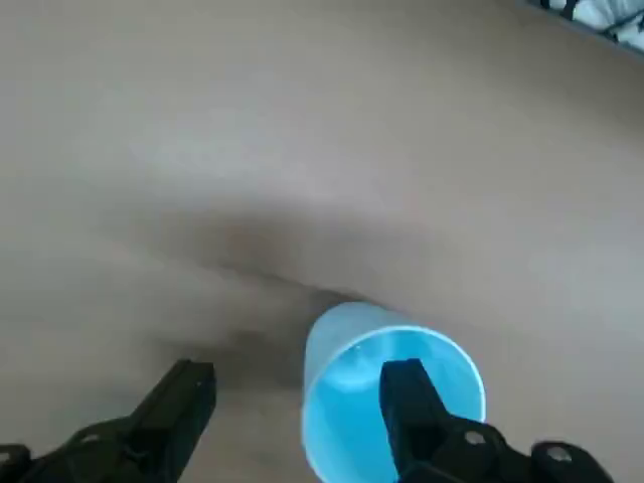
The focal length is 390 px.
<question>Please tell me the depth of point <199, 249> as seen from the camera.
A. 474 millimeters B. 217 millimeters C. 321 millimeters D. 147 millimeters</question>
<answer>B. 217 millimeters</answer>
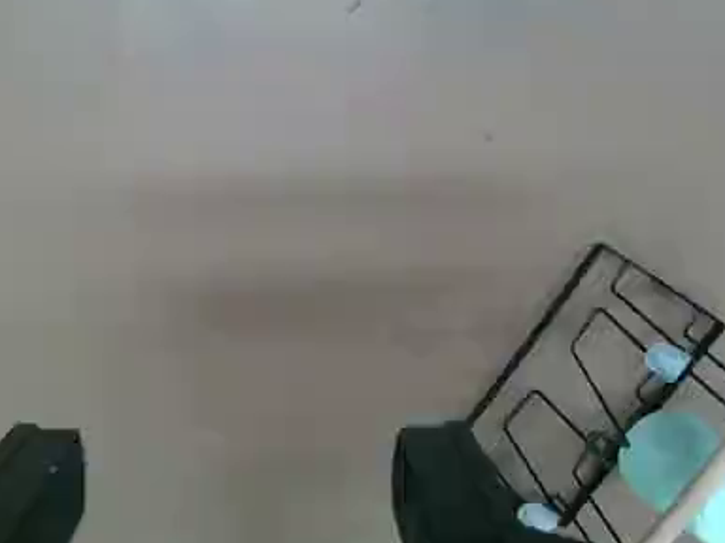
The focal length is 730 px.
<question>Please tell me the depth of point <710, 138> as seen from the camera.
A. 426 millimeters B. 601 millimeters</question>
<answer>B. 601 millimeters</answer>
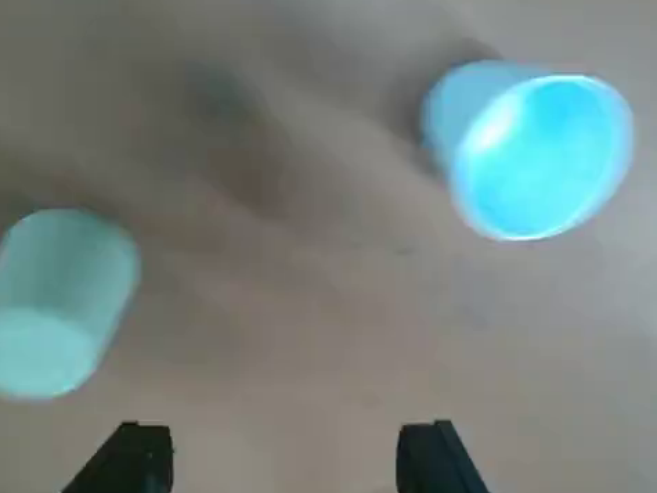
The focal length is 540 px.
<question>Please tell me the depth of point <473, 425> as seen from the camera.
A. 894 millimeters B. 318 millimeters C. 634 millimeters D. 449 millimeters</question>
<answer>D. 449 millimeters</answer>
